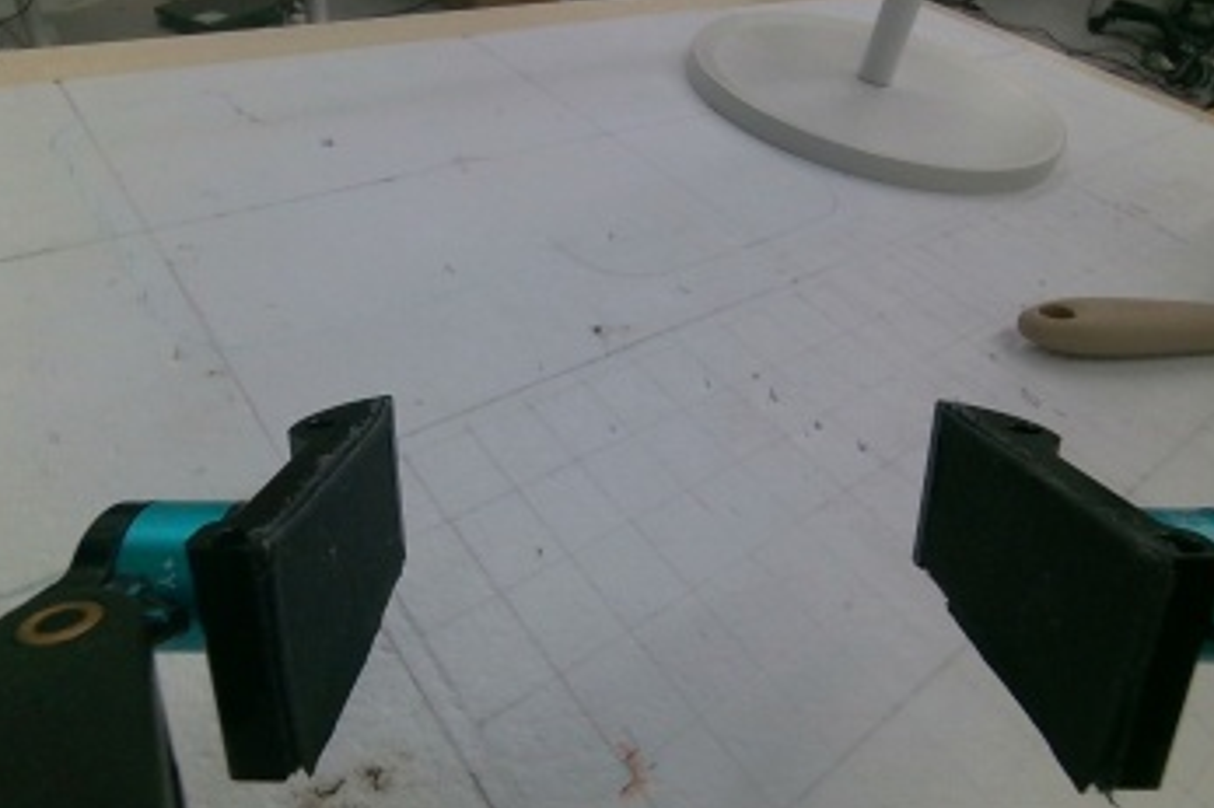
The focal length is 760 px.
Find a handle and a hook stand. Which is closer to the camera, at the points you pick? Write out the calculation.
Handle: at (1159, 323), depth ≈ 27.5 cm
Hook stand: at (876, 103), depth ≈ 39.8 cm
Comparison: 27.5 < 39.8
Closer: handle
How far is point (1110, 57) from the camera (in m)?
2.92
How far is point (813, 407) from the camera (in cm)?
23.6
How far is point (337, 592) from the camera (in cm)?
8.1
